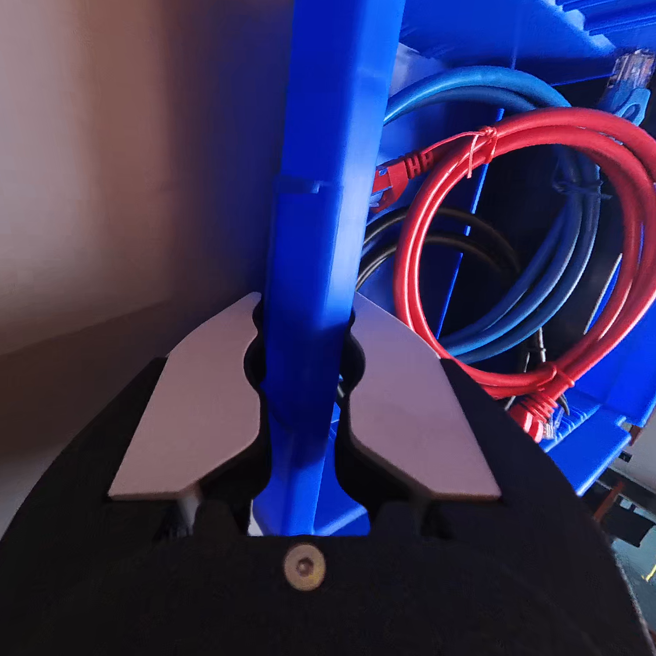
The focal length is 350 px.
Prompt: Roughly how much farther back than the spot at (597, 106) is the spot at (650, 460)?
A) 952.9 cm
B) 230.5 cm
C) 468.6 cm
Response: C

Prompt: Roughly how much farther back than the blue bin at (340, 126) is the spot at (386, 227)?
A) 7.3 cm
B) 2.2 cm
C) 4.0 cm
D) 1.2 cm
Response: A

Prompt: the depth at the spot at (468, 483)?
A) 1.7 cm
B) 6.7 cm
C) 0.9 cm
D) 3.4 cm
Response: B

Prompt: How far from the camera would you say the spot at (523, 468) is?
A) 2.6 cm
B) 4.2 cm
C) 7.0 cm
D) 11.6 cm
Response: C

Prompt: Is the spot at (425, 524) out past 2.8 cm from the camera?
A) No
B) Yes
Response: B

Prompt: what is distance of the spot at (105, 415) to the camera
A) 13.0 cm
B) 22.7 cm
C) 39.8 cm
D) 7.4 cm
Response: D

Prompt: Please compute the straight-line distance between the blue bin at (340, 126) and the spot at (105, 415).
A) 8.3 cm
B) 64.6 cm
C) 16.4 cm
D) 32.6 cm
Response: A

